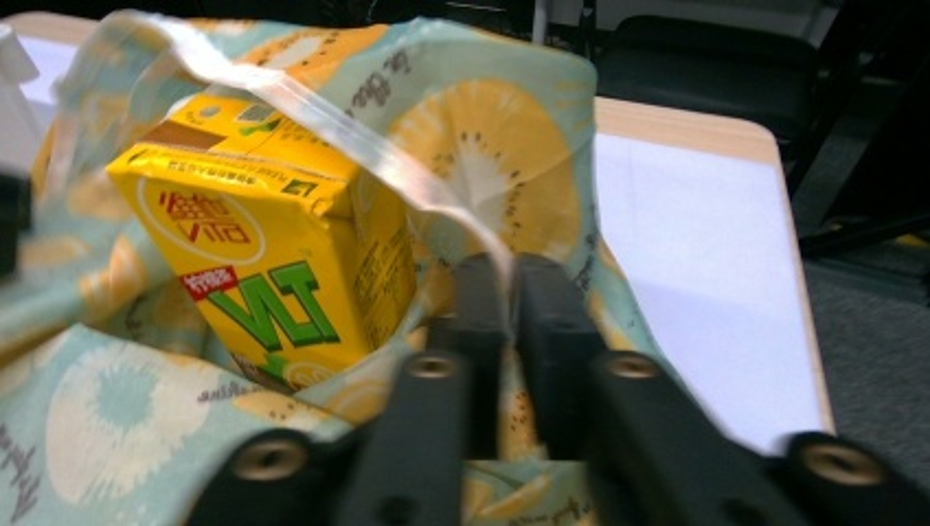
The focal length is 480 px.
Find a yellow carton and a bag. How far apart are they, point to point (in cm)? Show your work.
Yellow carton: pixel (275, 224), depth ≈ 11.6 cm
Bag: pixel (452, 106), depth ≈ 10.0 cm
Gap in the image plane ≈ 5.0 cm
Depth gap = 11.6 − 10.0 = 1.6 cm
Distance = √(gap in the image plane² + depth gap²) = √(5.0² + 1.6²) = 5.2 cm
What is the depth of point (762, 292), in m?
0.23
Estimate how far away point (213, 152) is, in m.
0.12
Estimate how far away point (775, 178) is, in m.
0.29
